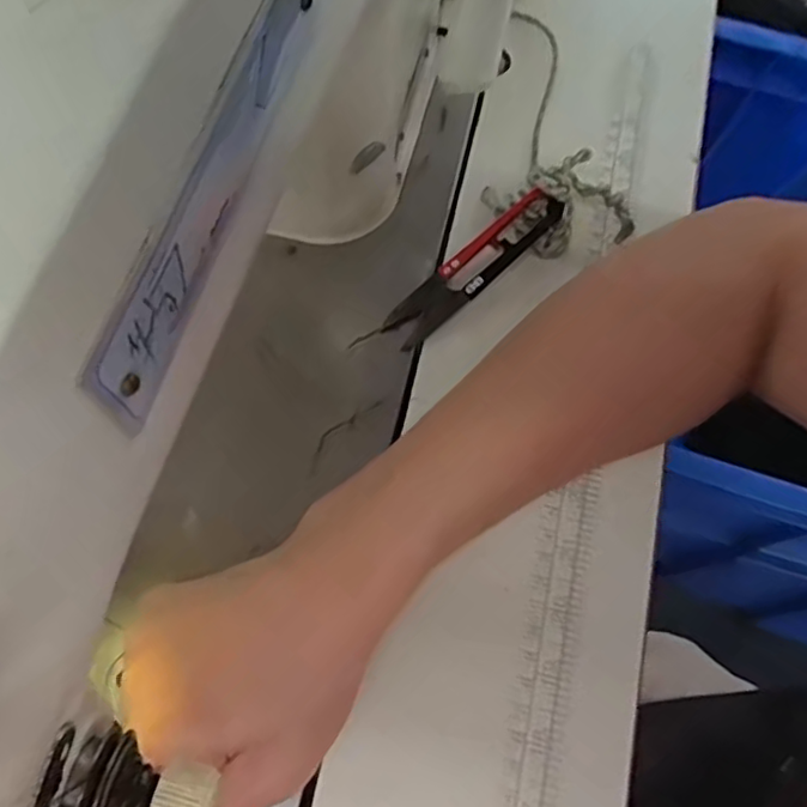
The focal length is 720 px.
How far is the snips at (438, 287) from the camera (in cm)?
34.0
